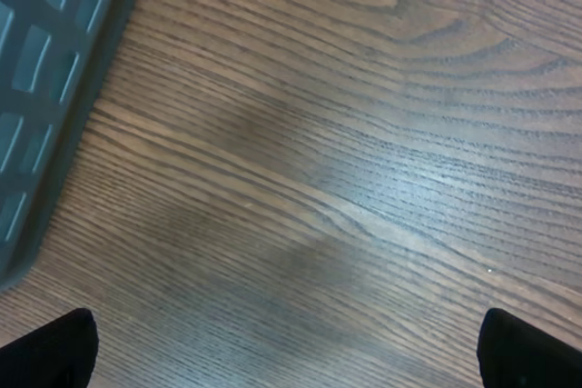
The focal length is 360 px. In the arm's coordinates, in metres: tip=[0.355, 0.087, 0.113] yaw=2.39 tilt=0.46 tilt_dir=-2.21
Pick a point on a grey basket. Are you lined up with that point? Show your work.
Grey basket: pixel (19, 51)
Spot straight below the gripper: (292, 257)
Offset right in the image ≈ -0.104 m
Offset up in the image ≈ 0.091 m
Image right, in the arm's axes = (cos(yaw), sin(yaw)) = (cos(2.39), sin(2.39)) = (-0.731, 0.683)
Image up, in the arm's axes = (-sin(yaw), cos(yaw)) = (-0.683, -0.731)
Move = offset right × image right + offset up × image up = -0.104 × (-0.731, 0.683) + 0.091 × (-0.683, -0.731) = (0.014, -0.138) m
Target = tip + move = (0.355, 0.087) + (0.014, -0.138) = (0.369, -0.051) m
Distance to move = √(0.014² + (-0.138)²) = 0.139 m
Lined up (within 0.02 m)? 0.139 ≥ 0.02, so no
